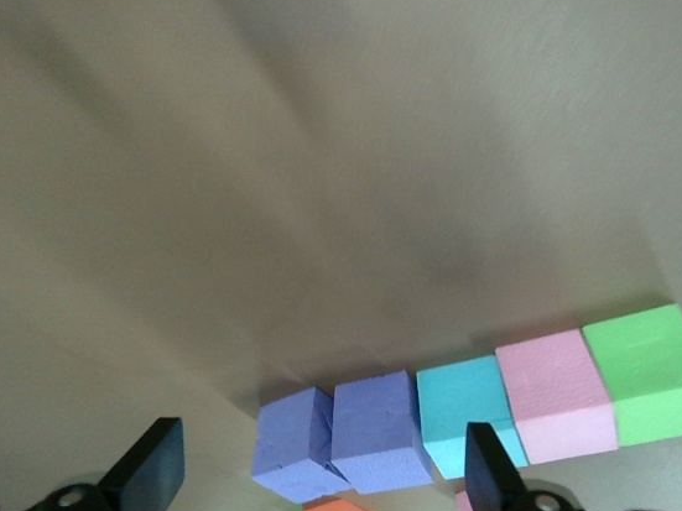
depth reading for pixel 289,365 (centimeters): 36.2
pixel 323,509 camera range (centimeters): 52.3
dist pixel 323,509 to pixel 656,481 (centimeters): 35.2
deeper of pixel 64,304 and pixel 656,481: pixel 656,481
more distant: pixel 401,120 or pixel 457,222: pixel 457,222
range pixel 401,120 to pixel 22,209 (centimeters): 21.5
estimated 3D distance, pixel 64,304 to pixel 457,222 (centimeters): 26.1
